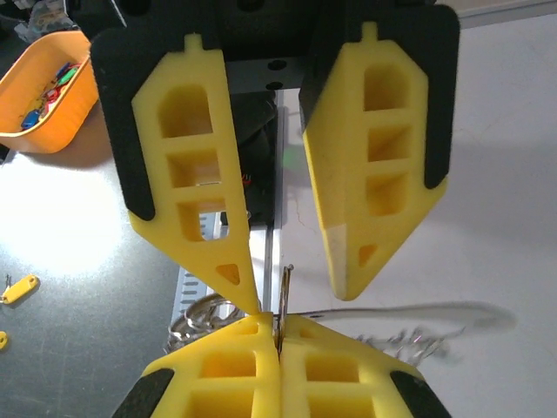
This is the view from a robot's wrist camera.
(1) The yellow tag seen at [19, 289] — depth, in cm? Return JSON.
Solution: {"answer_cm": 45}
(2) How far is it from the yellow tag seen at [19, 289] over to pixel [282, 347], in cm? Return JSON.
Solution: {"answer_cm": 52}
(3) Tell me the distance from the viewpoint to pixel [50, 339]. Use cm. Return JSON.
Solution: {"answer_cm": 42}
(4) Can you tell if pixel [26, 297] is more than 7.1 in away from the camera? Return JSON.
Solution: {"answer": true}
